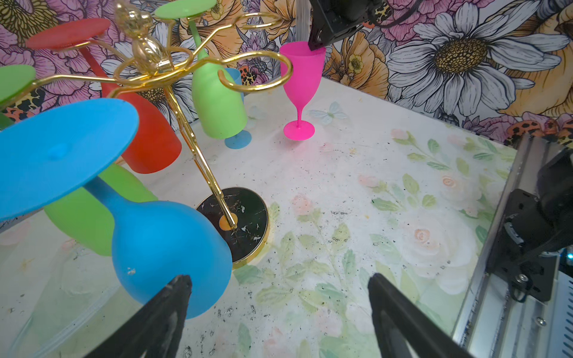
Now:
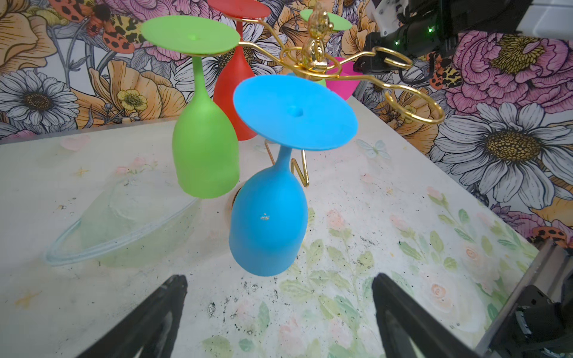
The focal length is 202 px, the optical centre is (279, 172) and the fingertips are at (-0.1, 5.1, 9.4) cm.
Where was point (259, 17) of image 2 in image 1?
[90, 37]
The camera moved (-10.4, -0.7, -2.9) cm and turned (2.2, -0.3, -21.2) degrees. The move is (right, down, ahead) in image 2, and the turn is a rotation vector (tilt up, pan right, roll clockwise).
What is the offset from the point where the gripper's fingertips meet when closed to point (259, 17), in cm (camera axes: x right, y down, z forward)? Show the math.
Same point in image 1: (90, 37)
Lens distortion: small
Corrected for the turn = (90, 37) rotated by (-2.2, 0.3, 21.2) degrees = (156, -8)
Disparity in x = 156 − 259 = -103 px
Pixels from centre = 156 − 279 = -123 px
Depth = (focal length × move right − pixels from centre × move ahead) ÷ disparity = (202 × (-10.4) − (-123) × (-2.9)) ÷ (-103) = (-2100.8 − 356.7) ÷ (-103) = -2457.5 ÷ (-103) = 23.9 cm
Right of the camera ≈ -2.4 cm
Down from the camera ≈ -17.2 cm
From the fingertips = (right, down, depth) − fingertips = (-2.4, -17.2, 23.9) − (-0.1, 5.1, 9.4) = (-2.3, -22.3, 14.5) cm
If I closed now, would that point be between the fingertips? no
